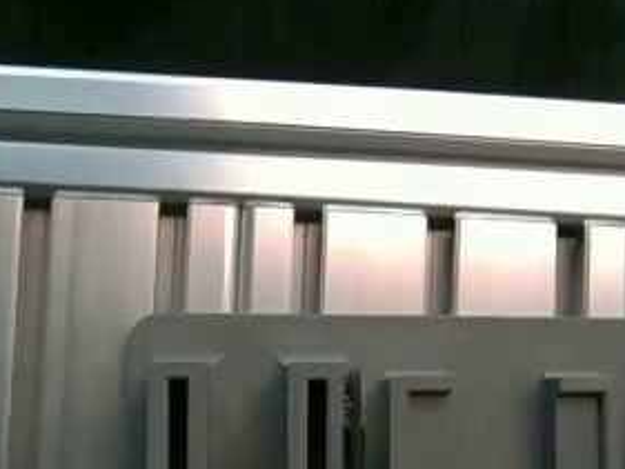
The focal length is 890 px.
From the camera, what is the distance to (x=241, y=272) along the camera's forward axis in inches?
10.19

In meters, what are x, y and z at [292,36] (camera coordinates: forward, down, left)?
(1.125, -0.240, 0.025)

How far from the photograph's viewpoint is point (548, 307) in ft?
0.860

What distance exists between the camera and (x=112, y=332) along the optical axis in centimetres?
25.1

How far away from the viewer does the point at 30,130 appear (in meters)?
0.264

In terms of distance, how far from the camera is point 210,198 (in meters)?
0.262

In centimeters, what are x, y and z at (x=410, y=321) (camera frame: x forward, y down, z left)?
(25.2, 2.5, -2.8)

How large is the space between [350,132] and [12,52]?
36.68 inches

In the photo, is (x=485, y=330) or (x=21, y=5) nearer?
(x=485, y=330)

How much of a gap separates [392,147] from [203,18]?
0.893 metres

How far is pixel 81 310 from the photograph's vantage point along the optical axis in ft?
0.826

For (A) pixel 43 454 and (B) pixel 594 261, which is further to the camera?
(B) pixel 594 261

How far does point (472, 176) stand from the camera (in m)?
0.269

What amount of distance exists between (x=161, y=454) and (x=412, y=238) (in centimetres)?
9.8

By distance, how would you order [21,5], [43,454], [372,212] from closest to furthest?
[43,454] → [372,212] → [21,5]

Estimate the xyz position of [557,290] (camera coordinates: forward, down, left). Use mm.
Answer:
(270, 17, -74)

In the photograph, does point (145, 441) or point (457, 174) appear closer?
point (145, 441)

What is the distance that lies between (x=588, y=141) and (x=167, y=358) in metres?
0.141

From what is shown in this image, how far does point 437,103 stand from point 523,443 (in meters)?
0.104

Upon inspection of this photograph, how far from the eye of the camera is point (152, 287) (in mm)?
254

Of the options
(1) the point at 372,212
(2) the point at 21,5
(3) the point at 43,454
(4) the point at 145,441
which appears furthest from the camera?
(2) the point at 21,5

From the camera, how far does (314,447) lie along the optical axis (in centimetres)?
23.4

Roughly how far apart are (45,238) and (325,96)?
92mm
